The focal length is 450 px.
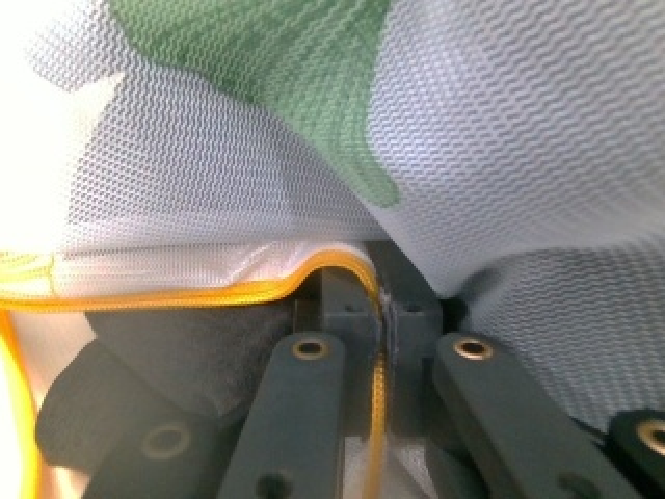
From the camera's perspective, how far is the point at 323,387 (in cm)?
6.1

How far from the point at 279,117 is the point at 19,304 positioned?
6.1 cm

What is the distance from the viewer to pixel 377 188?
7.3 centimetres

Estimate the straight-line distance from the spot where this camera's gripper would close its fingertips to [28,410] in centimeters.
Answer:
12.0

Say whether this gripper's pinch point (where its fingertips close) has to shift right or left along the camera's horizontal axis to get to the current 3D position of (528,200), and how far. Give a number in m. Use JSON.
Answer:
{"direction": "right", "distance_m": 0.026}

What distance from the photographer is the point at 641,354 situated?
0.219 feet

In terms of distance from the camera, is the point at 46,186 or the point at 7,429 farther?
the point at 7,429

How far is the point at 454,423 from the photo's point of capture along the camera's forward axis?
0.067 m

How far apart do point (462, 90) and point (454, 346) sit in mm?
40

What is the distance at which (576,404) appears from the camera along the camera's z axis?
0.230ft

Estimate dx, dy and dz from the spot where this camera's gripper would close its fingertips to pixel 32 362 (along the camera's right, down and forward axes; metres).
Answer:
(-0.109, 0.032, 0.039)

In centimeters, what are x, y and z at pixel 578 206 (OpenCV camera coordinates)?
(3.9, -0.7, 7.2)

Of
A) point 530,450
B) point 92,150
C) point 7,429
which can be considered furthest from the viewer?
point 7,429

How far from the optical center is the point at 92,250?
0.264 ft

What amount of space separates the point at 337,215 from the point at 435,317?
2.7 cm

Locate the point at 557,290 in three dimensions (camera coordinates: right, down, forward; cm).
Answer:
(3.4, 0.6, 6.9)

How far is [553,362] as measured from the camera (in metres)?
0.071

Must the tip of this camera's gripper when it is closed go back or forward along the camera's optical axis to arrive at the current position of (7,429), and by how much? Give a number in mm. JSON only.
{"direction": "forward", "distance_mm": 34}

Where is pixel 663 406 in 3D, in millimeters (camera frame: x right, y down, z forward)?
(47, 22, 64)

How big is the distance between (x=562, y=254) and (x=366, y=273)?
0.037 meters

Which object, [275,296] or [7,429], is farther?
[7,429]

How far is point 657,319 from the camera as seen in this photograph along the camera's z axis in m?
0.076

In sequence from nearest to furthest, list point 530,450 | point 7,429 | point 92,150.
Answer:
point 530,450 < point 92,150 < point 7,429

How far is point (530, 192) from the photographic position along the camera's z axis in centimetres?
7.4

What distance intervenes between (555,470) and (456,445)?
0.021 m

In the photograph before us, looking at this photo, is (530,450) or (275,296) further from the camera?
(275,296)
